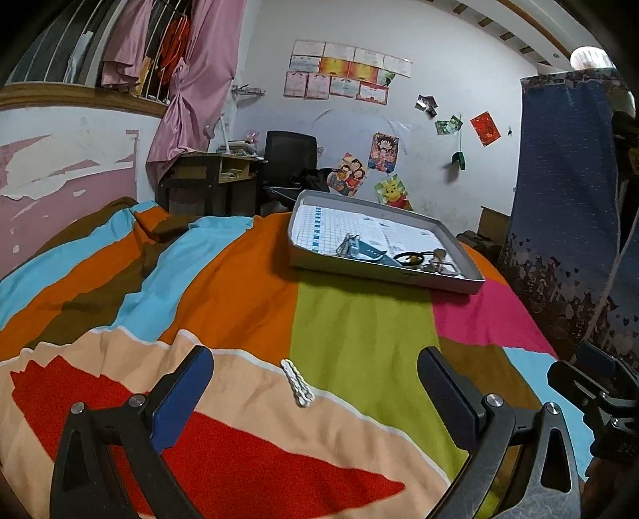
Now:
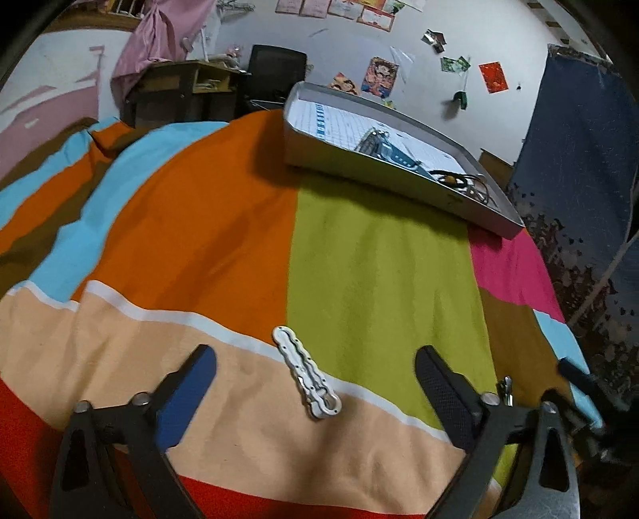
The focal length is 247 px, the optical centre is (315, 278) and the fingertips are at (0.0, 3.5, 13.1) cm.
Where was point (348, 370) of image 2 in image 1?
[322, 384]
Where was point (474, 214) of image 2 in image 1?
[431, 282]
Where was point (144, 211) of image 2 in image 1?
[207, 295]
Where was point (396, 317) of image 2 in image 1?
[359, 357]
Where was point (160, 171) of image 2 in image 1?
[209, 268]
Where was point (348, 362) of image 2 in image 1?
[323, 379]
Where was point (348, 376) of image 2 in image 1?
[322, 387]
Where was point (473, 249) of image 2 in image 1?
[435, 308]
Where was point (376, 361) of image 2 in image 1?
[342, 381]
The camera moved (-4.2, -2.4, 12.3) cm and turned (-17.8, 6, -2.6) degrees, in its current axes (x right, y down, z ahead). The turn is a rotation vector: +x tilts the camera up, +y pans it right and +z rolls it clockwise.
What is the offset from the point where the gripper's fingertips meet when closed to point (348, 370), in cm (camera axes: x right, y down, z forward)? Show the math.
Same point in image 1: (322, 384)
Lens distortion: too large to triangulate
Depth ≈ 14.2 cm
Right of the camera ≈ 2.0 cm
Down from the camera ≈ 5.6 cm
Offset = (right, down, depth) − fingertips = (2.0, 5.6, 14.2) − (0.0, 3.5, 13.1) = (2.0, 2.1, 1.1) cm
Is that point where the fingertips would close? no
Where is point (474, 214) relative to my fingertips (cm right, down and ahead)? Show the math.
Same point in image 1: (431, 282)
Lens distortion: too large to triangulate
Depth ≈ 24.5 cm
Right of the camera ≈ 19.1 cm
Down from the camera ≈ -7.7 cm
Offset = (right, down, depth) − fingertips = (19.1, -7.7, 24.5) − (0.0, 3.5, 13.1) = (19.1, -11.2, 11.4) cm
Is that point where the fingertips would close? no
